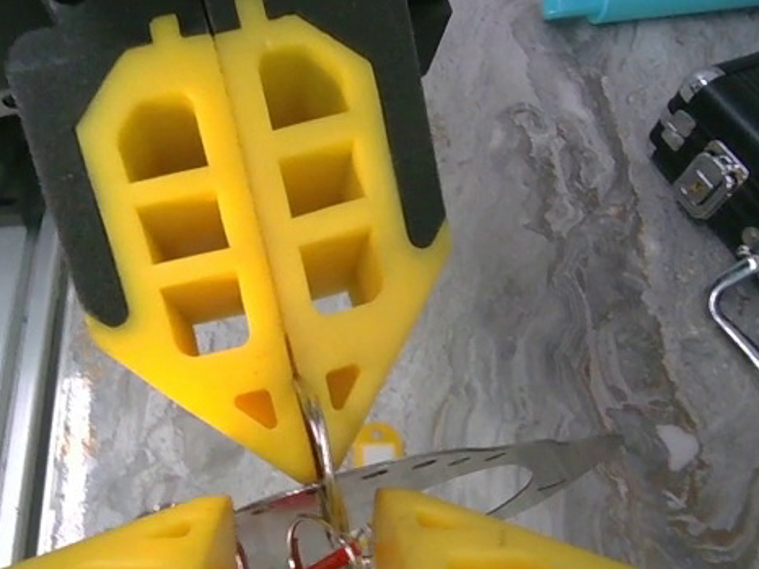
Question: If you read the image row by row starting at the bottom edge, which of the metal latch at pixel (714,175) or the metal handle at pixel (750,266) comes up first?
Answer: the metal handle

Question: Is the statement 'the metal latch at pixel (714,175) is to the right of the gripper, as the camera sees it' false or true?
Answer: true

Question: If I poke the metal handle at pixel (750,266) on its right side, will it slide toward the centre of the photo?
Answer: yes

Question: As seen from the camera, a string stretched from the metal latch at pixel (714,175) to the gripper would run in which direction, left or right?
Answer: left

